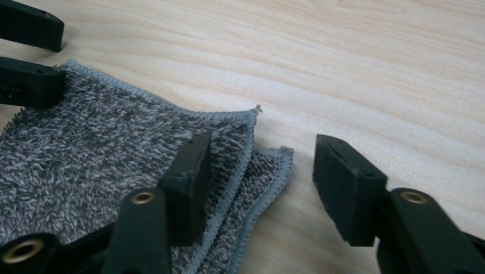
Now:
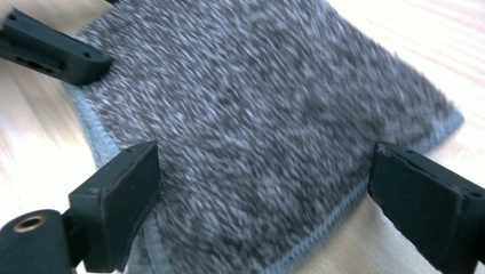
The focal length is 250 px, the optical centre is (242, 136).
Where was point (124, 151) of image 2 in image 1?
on the gripper
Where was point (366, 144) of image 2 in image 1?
moved
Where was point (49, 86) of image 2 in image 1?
out of view
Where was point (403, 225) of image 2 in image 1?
on the gripper
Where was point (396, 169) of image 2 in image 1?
on the gripper
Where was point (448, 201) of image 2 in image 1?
on the gripper
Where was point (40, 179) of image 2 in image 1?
out of view
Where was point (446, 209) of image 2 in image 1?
on the gripper
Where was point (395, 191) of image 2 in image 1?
on the gripper
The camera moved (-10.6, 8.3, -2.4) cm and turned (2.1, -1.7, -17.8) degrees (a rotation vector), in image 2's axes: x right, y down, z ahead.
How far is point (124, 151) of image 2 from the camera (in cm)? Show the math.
Same point in image 1: it moves with the camera, so can't triangulate
Depth by eye ≈ 8.0 cm
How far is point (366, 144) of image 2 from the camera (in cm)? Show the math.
Same point in image 1: it moved, so can't triangulate
Depth by eye ≈ 9.3 cm
